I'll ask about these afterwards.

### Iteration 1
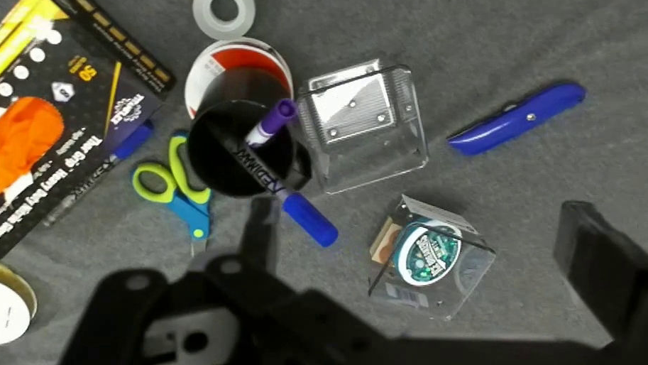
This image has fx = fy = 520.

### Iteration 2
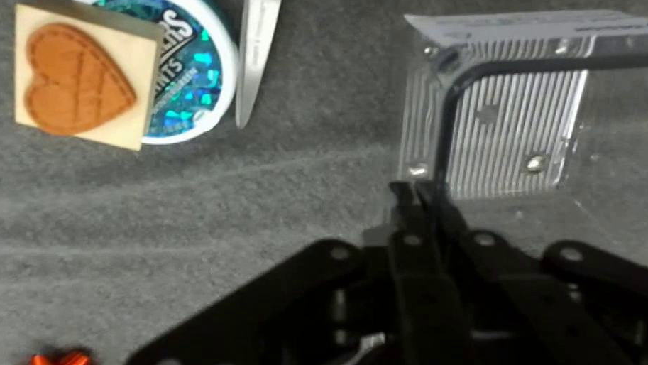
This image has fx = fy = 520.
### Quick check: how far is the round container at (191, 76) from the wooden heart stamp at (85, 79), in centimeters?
The distance is about 4.7 cm.

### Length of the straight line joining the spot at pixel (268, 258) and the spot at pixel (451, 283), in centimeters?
That's roughly 22.1 cm.

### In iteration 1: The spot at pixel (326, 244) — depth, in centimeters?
I'd say 36.2 cm.

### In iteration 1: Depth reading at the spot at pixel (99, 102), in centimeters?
About 43.9 cm.

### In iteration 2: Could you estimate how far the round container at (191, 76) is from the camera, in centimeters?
I'd estimate 23.6 cm.

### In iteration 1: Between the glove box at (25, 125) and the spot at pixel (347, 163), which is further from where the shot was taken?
My answer is the spot at pixel (347, 163).

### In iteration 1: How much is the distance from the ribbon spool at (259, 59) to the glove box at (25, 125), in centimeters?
Around 20.6 cm.

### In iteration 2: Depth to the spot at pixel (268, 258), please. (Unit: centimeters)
Somewhere near 31.4 cm.

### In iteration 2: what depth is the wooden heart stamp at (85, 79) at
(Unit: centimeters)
I'd estimate 20.5 cm.

